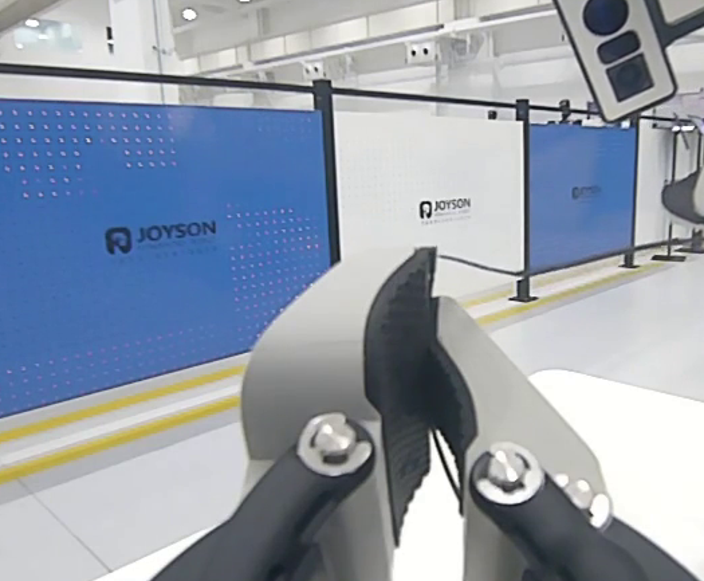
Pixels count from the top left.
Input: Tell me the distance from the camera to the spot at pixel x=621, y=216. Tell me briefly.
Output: Roughly 3.85 m from the viewpoint.
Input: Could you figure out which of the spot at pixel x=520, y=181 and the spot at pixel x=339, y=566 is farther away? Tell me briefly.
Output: The spot at pixel x=520, y=181, I'd say.
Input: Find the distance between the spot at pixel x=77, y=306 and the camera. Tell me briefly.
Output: Roughly 2.02 m from the viewpoint.
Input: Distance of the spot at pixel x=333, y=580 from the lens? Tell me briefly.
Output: Around 0.09 m.
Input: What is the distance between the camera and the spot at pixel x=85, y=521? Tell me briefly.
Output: Looks like 1.60 m.
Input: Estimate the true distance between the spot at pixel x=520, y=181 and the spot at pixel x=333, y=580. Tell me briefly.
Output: Somewhere around 3.38 m.
